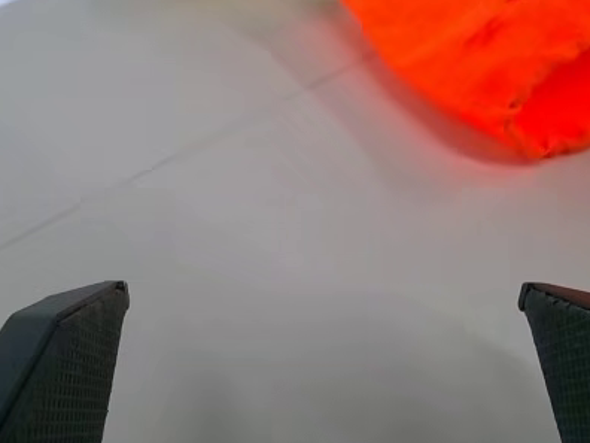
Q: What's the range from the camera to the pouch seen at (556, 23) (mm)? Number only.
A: 197
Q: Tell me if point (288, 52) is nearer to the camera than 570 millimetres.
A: yes
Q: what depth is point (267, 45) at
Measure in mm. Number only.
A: 319
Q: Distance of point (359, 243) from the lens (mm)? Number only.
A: 182
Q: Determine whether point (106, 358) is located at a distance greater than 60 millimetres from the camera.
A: yes
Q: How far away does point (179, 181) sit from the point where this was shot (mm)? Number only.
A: 239
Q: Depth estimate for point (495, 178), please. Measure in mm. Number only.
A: 193
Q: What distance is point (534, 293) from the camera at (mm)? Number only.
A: 99
